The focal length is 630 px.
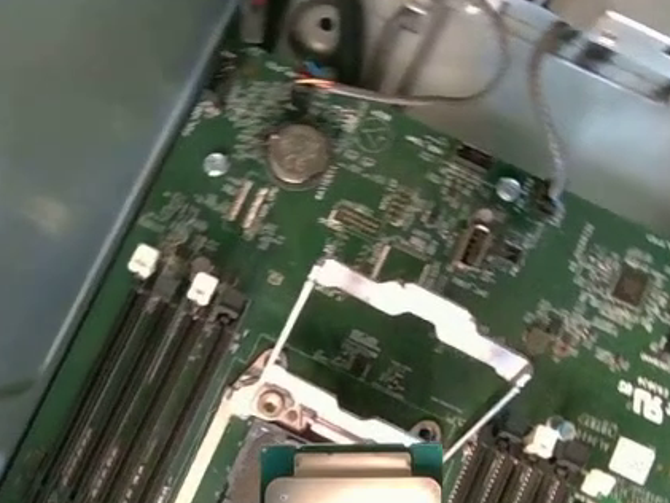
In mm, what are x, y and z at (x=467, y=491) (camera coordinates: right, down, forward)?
(42, 77, 200)

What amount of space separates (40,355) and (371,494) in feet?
0.362

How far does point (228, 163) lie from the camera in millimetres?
214

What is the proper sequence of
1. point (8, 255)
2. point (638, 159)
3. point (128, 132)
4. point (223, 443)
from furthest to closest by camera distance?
point (638, 159) → point (223, 443) → point (128, 132) → point (8, 255)

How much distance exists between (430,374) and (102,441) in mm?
108

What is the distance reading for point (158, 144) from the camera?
20.7 cm

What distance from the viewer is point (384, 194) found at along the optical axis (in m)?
0.216

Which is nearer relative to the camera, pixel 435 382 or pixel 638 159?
pixel 435 382

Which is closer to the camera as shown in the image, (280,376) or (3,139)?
(3,139)

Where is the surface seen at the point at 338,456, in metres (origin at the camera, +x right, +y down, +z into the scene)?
(0.001, 0.050, 0.152)

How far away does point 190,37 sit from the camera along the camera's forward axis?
19.3 centimetres

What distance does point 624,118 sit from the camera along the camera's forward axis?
0.787 feet

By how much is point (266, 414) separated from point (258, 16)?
129 millimetres

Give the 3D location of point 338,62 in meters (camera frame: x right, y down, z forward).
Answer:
(0.001, -0.069, 0.234)

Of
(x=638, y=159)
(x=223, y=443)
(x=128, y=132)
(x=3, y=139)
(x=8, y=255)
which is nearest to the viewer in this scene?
(x=3, y=139)

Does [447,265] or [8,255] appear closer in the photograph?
[8,255]

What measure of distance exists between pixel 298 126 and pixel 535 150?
0.090 meters

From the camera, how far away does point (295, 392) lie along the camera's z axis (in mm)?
193

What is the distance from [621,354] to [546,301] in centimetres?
3.1

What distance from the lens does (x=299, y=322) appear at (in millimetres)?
209

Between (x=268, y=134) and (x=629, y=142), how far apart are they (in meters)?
0.135

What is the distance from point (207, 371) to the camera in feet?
0.653

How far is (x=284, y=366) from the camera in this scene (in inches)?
8.06
